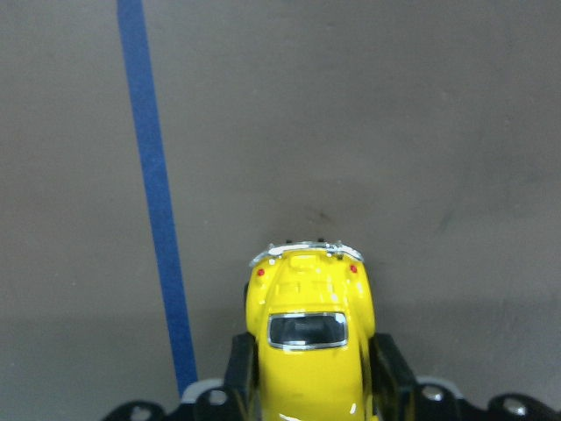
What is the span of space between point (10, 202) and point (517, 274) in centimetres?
21.3

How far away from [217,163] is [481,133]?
101mm

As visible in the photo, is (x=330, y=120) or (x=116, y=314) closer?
(x=330, y=120)

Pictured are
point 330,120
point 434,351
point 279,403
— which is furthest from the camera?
point 434,351

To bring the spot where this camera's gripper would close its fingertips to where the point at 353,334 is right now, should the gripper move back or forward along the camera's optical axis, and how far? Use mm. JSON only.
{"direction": "back", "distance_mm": 22}

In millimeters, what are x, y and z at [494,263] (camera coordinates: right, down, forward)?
(84, 23, 163)

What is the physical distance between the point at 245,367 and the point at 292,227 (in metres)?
0.058

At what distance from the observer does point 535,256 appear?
0.161 meters

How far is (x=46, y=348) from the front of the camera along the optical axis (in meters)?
0.187

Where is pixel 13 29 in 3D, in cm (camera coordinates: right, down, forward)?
(-10.3, -6.8, 15.2)

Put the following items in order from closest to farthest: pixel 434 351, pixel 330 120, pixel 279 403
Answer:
pixel 279 403 → pixel 330 120 → pixel 434 351

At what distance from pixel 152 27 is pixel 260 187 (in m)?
0.071

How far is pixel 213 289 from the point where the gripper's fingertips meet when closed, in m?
0.051

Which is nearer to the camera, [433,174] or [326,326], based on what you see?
[326,326]

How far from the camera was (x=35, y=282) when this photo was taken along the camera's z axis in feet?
0.588

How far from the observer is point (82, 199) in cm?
16.8

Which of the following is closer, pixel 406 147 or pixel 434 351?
pixel 406 147

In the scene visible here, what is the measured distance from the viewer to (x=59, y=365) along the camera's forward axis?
0.189m

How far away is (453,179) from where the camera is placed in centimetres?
15.6

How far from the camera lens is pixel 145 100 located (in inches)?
6.14

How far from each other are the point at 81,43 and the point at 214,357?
14.0 cm

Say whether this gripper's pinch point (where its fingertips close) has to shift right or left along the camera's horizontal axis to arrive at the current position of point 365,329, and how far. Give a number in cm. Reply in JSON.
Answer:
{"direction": "right", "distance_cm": 1.8}

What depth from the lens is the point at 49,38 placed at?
0.152 meters

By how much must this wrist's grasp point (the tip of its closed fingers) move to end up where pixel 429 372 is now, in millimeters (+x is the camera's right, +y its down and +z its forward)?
(52, 12, 18)

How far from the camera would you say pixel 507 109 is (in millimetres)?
148

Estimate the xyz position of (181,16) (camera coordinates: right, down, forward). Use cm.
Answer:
(-3.8, -7.0, 14.7)

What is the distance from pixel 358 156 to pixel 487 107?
0.050 m
